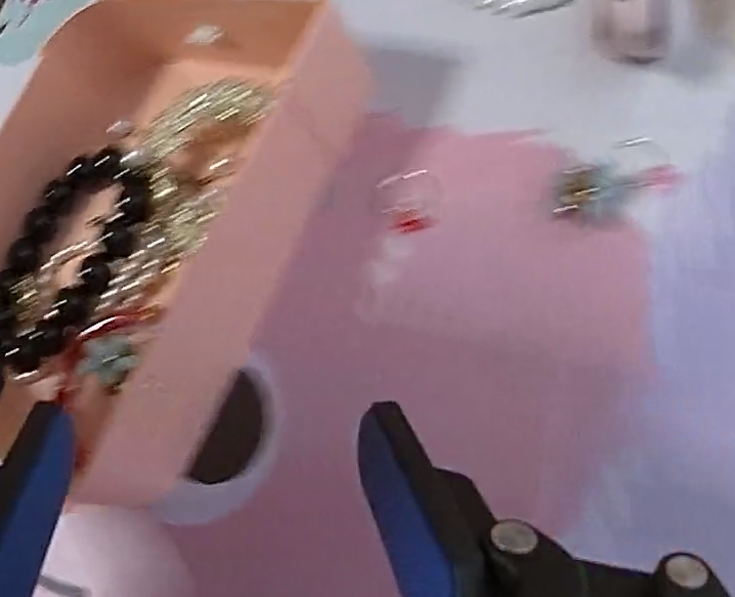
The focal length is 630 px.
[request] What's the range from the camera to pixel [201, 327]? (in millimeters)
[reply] 177mm.
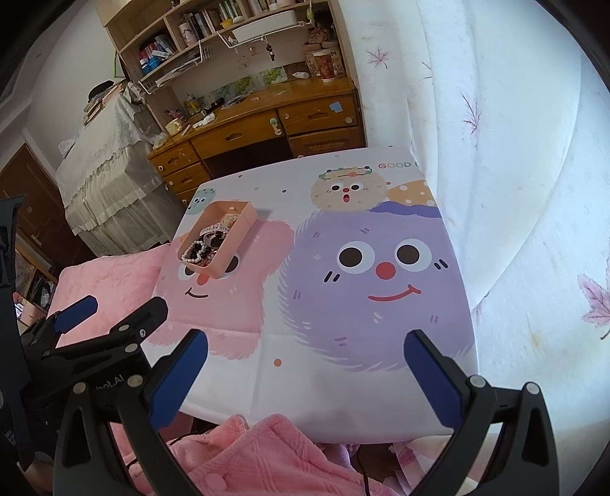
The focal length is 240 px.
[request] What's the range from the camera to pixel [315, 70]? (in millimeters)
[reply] 956mm.
